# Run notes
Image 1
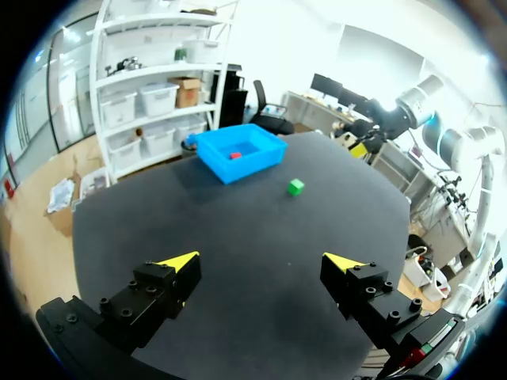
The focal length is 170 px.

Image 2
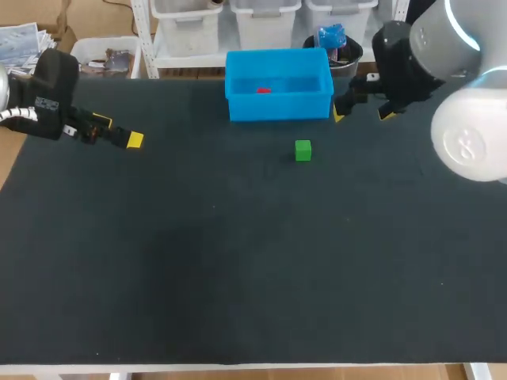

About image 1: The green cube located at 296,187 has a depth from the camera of 0.43 m.
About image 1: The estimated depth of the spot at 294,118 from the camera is 3.01 m.
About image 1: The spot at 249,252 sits 0.30 m from the camera.
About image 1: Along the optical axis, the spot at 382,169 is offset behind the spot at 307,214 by 1.99 m.
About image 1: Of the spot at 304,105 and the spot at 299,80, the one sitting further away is the spot at 304,105.
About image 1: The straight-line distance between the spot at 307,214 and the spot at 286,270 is 0.16 m.
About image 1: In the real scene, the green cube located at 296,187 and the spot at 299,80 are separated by 3.01 m, point to point.
